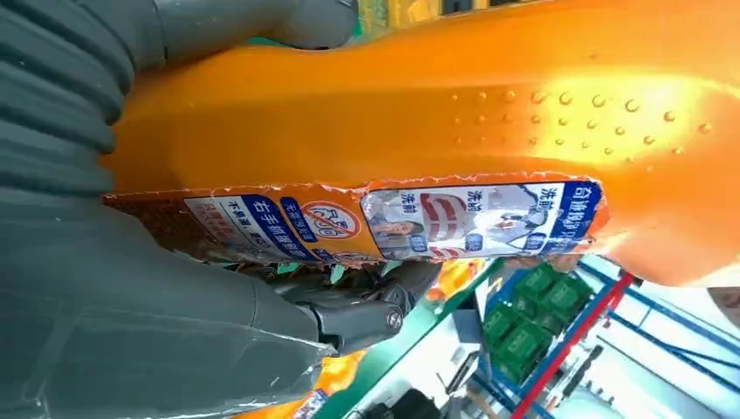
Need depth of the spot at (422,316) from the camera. 0.77 m
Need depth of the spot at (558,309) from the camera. 2.85 m
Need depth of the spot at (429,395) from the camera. 1.08 m
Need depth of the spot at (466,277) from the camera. 0.65 m
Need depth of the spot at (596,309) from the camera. 2.71 m
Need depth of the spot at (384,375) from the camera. 0.78 m
